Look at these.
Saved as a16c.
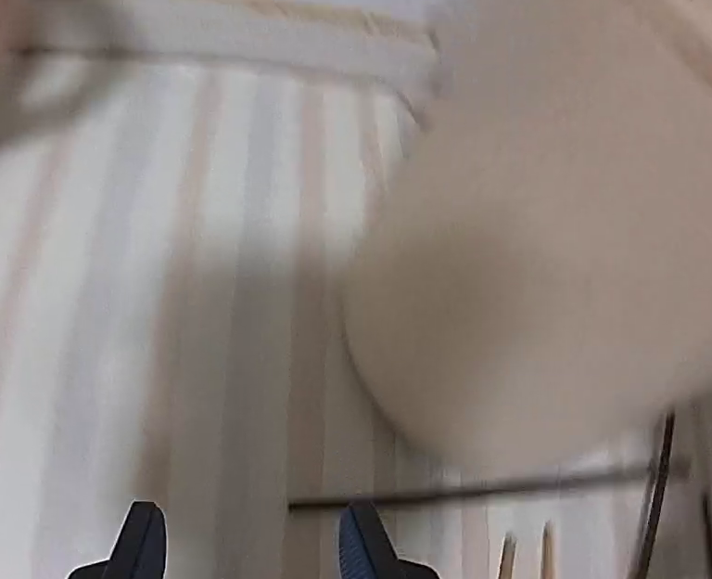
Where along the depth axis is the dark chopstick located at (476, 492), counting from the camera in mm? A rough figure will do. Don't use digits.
Two hundred forty-nine millimetres

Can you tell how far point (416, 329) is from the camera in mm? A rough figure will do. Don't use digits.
Two hundred fourteen millimetres

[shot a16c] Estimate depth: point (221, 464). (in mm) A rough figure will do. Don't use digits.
Two hundred twenty millimetres

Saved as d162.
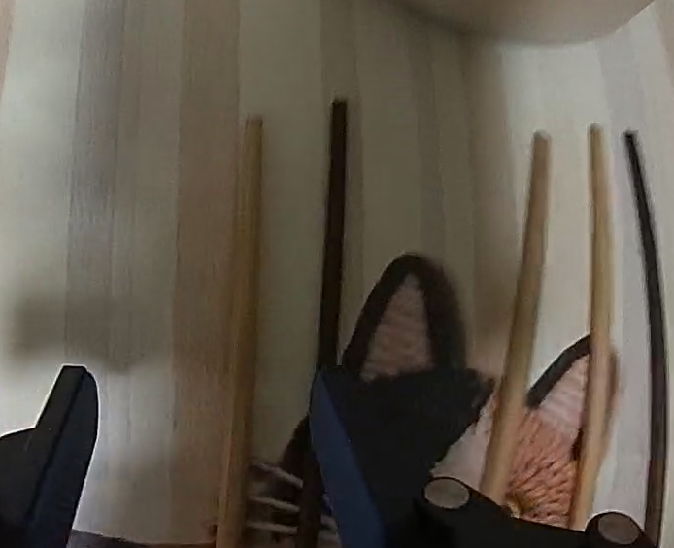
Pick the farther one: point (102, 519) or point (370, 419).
Point (102, 519)

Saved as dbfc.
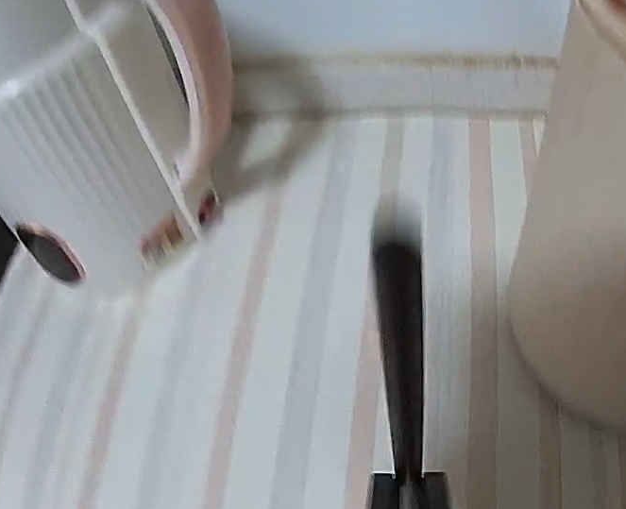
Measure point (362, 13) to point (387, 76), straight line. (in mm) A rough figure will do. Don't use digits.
Fifty-four millimetres

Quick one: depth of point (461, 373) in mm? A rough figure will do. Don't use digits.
Three hundred six millimetres

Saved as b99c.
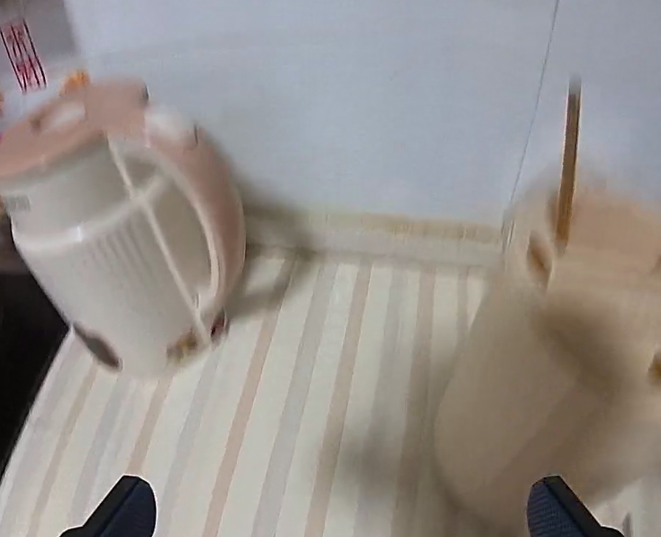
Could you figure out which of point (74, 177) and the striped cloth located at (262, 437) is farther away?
The striped cloth located at (262, 437)

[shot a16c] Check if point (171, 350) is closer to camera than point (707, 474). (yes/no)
Yes

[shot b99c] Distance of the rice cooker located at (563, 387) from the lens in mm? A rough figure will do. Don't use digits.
One hundred sixty-six millimetres

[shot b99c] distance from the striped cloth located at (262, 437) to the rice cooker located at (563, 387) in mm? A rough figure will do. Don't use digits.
Two hundred forty-seven millimetres

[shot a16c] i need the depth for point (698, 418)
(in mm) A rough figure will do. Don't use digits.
Three hundred nineteen millimetres

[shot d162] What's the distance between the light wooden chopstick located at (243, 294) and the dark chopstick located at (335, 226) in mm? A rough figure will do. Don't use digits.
Thirty-one millimetres

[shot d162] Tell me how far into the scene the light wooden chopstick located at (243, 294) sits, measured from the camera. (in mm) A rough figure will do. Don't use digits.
One hundred fifty-three millimetres

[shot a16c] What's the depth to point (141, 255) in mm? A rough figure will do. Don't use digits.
Two hundred fifty-seven millimetres

